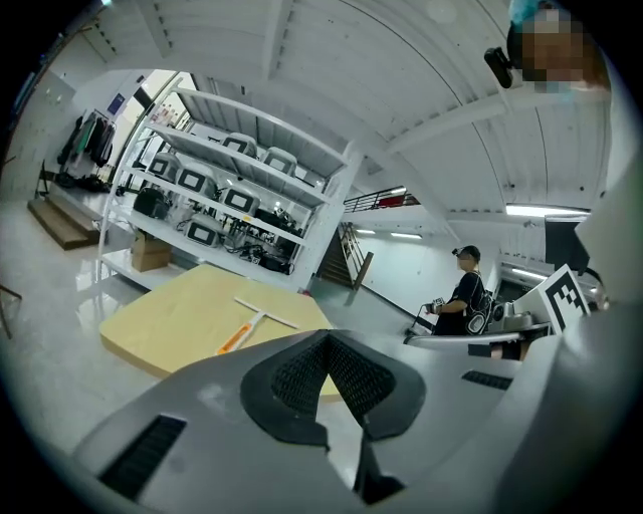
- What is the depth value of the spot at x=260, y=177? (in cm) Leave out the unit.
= 133.3
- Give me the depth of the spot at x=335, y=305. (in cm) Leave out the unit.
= 276.3
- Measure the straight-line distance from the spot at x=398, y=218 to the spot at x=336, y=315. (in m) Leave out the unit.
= 3.232
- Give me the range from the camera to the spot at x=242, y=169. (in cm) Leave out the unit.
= 126.2
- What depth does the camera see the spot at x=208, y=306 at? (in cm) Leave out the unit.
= 35.6
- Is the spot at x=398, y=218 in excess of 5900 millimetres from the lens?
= Nope
